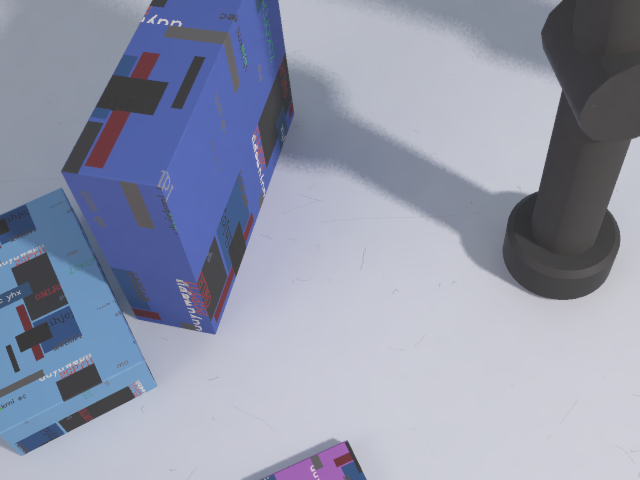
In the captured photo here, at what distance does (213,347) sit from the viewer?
572 mm

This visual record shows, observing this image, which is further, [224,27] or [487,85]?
[487,85]

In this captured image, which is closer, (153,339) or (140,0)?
(153,339)

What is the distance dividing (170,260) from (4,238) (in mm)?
158

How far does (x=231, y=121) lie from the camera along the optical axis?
1.756 ft

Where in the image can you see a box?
(185, 154)

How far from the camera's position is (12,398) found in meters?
0.518

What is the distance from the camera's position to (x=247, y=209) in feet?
1.975

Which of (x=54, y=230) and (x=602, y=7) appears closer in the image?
(x=602, y=7)

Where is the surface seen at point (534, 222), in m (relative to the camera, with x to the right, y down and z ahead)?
(0.142, -0.012, 0.555)

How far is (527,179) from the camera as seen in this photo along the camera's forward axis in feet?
2.079

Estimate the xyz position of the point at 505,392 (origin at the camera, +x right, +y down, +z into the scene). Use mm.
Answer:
(119, 98, 538)

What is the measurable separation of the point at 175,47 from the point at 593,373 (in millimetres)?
335

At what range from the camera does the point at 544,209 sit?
20.92 inches

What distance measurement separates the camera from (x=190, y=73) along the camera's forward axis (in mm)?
487

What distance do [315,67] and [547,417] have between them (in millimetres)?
355

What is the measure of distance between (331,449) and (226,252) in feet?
0.494

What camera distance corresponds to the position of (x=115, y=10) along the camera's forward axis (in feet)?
2.557
